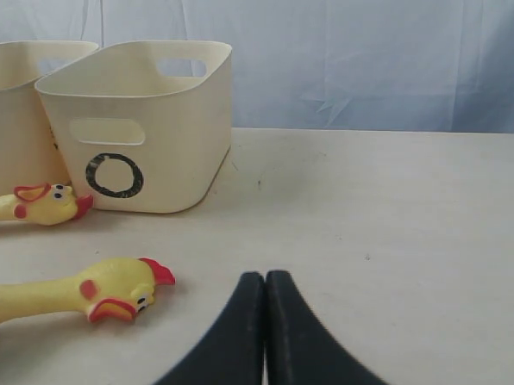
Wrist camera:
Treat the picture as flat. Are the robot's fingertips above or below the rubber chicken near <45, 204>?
below

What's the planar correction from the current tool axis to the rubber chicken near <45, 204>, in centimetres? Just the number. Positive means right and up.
-22.6, -10.0

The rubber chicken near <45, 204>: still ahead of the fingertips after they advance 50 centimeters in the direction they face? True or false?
false

